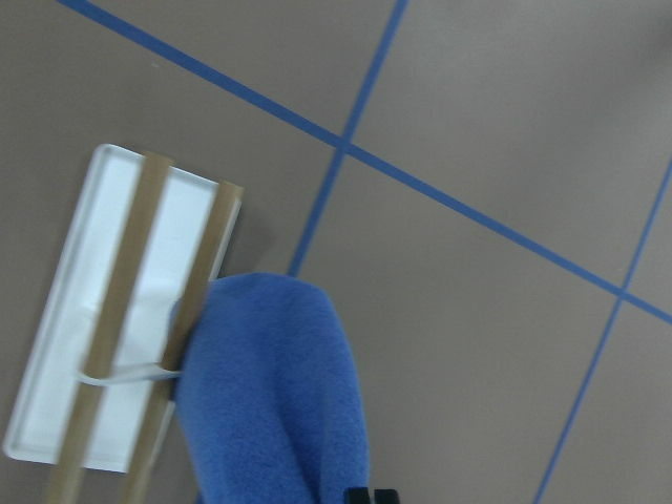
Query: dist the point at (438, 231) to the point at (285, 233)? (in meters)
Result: 0.155
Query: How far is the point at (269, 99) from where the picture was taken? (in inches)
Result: 15.6
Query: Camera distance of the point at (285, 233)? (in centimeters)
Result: 42.1
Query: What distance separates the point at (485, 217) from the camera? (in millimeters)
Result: 497
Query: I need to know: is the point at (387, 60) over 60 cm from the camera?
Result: nope
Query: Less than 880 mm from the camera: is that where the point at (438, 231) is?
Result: yep
